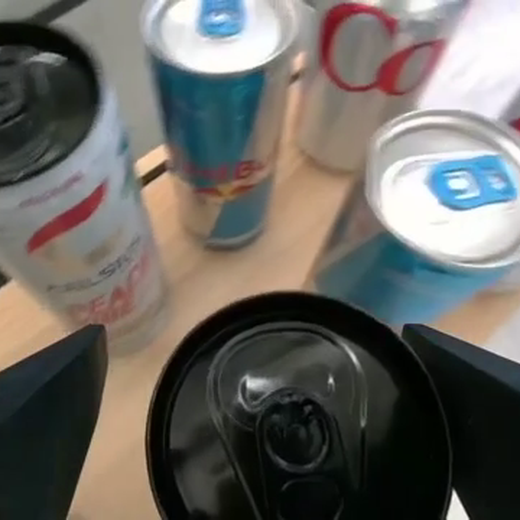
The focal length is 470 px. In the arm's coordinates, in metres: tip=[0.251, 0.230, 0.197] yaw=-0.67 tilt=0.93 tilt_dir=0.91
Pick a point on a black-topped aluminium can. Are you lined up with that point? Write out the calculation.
Black-topped aluminium can: at (9, 135)
Going straight down, the gripper lands at: (254, 346)
Gap right in the image ≈ -0.059 m
Gap up in the image ≈ 0.044 m
Image right, in the arm's axes = (cos(yaw), sin(yaw)) = (cos(-0.67), sin(-0.67)) = (0.784, -0.621)
Image up, in the arm's axes = (-sin(yaw), cos(yaw)) = (0.621, 0.784)
Move = gap right × image right + gap up × image up = -0.059 × (0.784, -0.621) + 0.044 × (0.621, 0.784) = (-0.019, 0.071) m
New position = tip + move = (0.251, 0.230) + (-0.019, 0.071) = (0.232, 0.301) m
Distance to move = √((-0.019)² + 0.071²) = 0.073 m
Lined up (within 0.02 m)? 0.073 ≥ 0.02, so no
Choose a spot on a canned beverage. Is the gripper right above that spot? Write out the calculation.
Canned beverage: at (445, 217)
Going straight down, the gripper lands at: (254, 346)
Gap right in the image ≈ 0.052 m
Gap up in the image ≈ 0.035 m
Image right, in the arm's axes = (cos(yaw), sin(yaw)) = (cos(-0.67), sin(-0.67)) = (0.784, -0.621)
Image up, in the arm's axes = (-sin(yaw), cos(yaw)) = (0.621, 0.784)
Move = gap right × image right + gap up × image up = 0.052 × (0.784, -0.621) + 0.035 × (0.621, 0.784) = (0.063, -0.005) m
New position = tip + move = (0.251, 0.230) + (0.063, -0.005) = (0.314, 0.225) m
Distance to move = √(0.063² + (-0.005)²) = 0.063 m
Lined up (within 0.02 m)? 0.063 ≥ 0.02, so no
